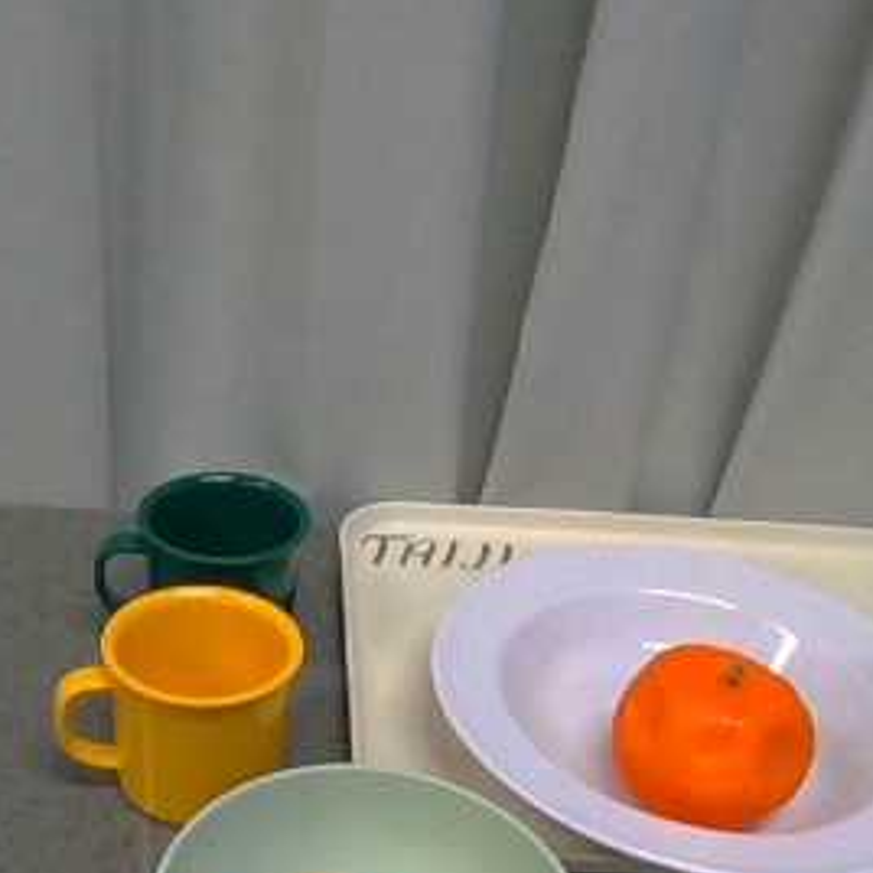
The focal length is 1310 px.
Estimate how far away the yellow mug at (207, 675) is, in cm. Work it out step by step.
True span ≈ 9.4 cm
Endpoints: (120, 787), (267, 600)
Span in pixels = √((267 - 120)² + (787 - 600)²) = 238 px
Depth = focal length · true span / span in pixels = 1310 · 9.4 / 238 = 51.7 cm
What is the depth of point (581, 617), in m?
0.616
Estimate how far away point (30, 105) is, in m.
0.603
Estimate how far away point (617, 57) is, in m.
0.573
